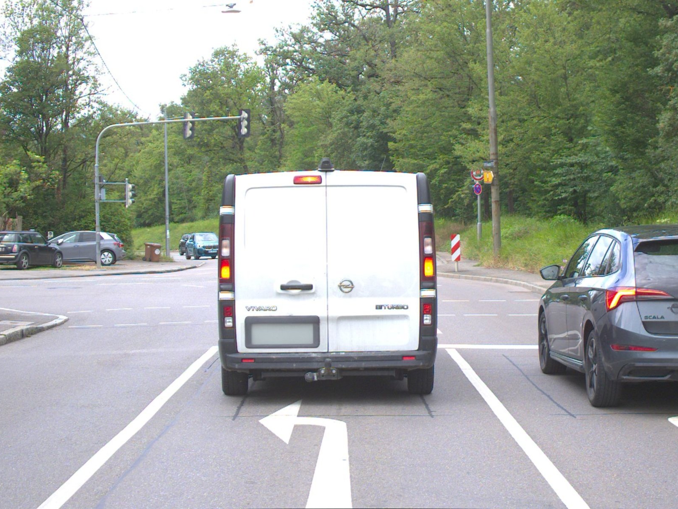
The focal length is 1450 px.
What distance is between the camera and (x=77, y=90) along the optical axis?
7417 centimetres

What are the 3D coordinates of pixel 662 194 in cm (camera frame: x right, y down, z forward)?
(958, -177, 4280)

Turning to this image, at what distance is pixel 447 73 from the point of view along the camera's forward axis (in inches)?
2920

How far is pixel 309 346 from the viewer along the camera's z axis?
1185 cm

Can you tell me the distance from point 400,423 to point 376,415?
1.71 feet

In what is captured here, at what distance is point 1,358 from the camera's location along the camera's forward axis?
1747 centimetres

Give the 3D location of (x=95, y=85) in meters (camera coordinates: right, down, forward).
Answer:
(-12.53, -8.63, 74.96)

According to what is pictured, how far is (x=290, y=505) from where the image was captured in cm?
777

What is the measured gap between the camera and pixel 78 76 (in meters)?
72.8

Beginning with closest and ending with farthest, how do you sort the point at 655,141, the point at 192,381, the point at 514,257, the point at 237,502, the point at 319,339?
1. the point at 237,502
2. the point at 319,339
3. the point at 192,381
4. the point at 655,141
5. the point at 514,257

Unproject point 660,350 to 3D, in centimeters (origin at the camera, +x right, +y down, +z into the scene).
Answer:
(241, 71, 1084)

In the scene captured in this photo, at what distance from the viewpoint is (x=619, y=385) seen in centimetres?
1127

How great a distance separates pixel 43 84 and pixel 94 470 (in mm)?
65355

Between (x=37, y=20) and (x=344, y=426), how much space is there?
68853mm

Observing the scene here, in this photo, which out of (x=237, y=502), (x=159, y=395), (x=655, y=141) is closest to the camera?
(x=237, y=502)

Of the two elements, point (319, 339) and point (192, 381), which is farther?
point (192, 381)

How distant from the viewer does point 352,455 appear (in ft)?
31.1

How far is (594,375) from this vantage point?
12301 mm

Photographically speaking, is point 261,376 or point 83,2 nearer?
point 261,376

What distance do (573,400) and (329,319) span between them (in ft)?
7.60

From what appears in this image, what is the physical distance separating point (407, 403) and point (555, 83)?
38266mm

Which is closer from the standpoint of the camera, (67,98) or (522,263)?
(522,263)

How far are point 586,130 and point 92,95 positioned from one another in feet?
108
